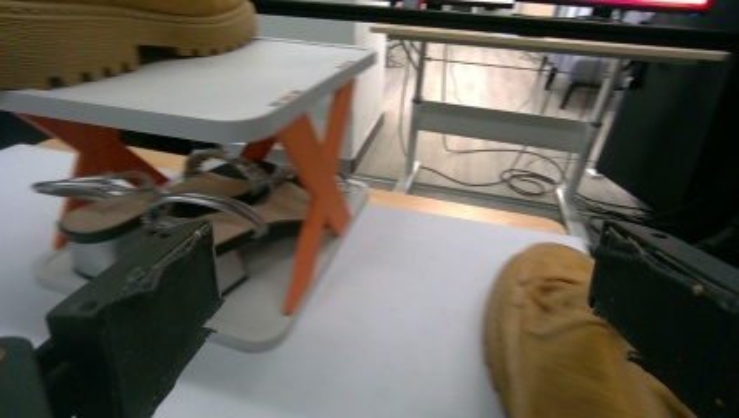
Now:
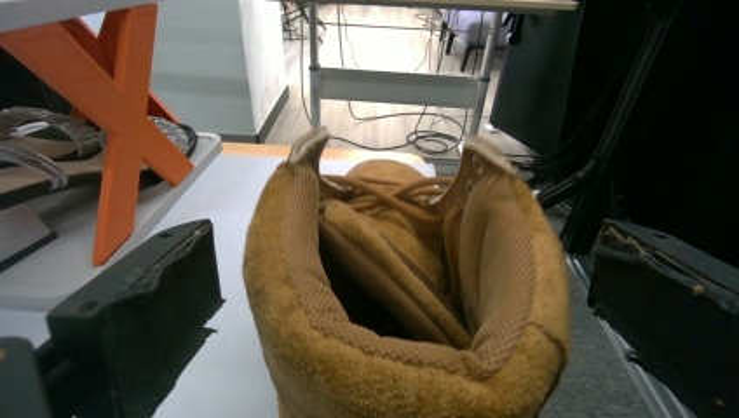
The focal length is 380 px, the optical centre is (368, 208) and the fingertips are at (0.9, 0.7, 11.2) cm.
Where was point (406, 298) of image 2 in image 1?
out of view
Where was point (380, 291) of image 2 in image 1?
out of view
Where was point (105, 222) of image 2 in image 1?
[299, 274]
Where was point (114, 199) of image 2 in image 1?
[307, 255]
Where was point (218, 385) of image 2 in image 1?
out of view
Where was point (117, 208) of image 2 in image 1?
[307, 262]
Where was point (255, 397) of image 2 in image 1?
out of view
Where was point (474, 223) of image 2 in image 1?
out of view
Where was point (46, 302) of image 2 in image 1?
[249, 344]
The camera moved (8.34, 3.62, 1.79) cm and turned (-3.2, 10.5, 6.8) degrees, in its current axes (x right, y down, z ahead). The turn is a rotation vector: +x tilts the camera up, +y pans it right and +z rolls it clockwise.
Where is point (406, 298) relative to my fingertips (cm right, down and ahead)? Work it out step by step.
Match in image 1: out of view, so can't triangulate
Estimated depth ≈ 12.4 cm
Right of the camera = (x - centre x) × depth / focal length = (406 - 368) × 12.4 / 380 = 1.2 cm
Down from the camera = (y - centre y) × depth / focal length = (298 - 208) × 12.4 / 380 = 2.9 cm
Offset = (right, down, depth) - fingertips = (1.2, 2.9, 12.4) - (0.9, 0.7, 11.2) = (0.3, 2.2, 1.2) cm
Between the fingers? no
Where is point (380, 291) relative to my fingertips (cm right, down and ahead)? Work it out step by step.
Match in image 1: out of view, so can't triangulate
Estimated depth ≈ 12.3 cm
Right of the camera = (x - centre x) × depth / focal length = (380 - 368) × 12.3 / 380 = 0.4 cm
Down from the camera = (y - centre y) × depth / focal length = (291 - 208) × 12.3 / 380 = 2.7 cm
Offset = (right, down, depth) - fingertips = (0.4, 2.7, 12.3) - (0.9, 0.7, 11.2) = (-0.5, 2.0, 1.1) cm
Between the fingers? no
